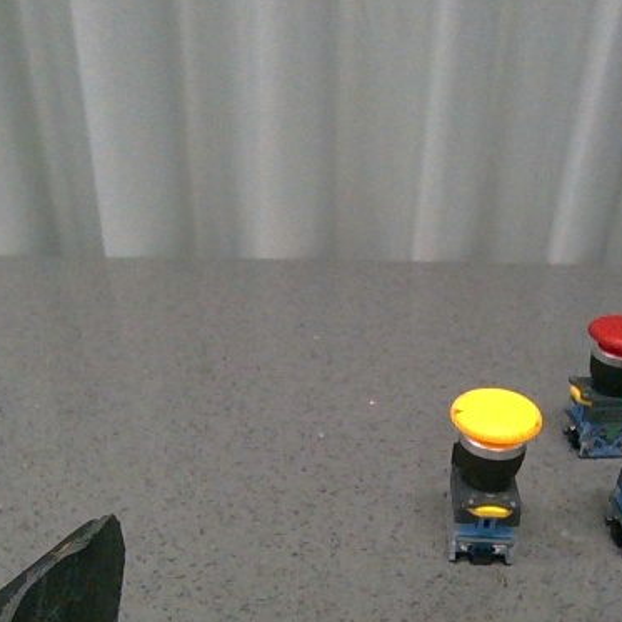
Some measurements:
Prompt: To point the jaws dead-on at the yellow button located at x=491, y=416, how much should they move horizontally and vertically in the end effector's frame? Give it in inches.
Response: right by 2 / down by 3

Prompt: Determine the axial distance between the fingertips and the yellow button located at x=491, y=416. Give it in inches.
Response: 6

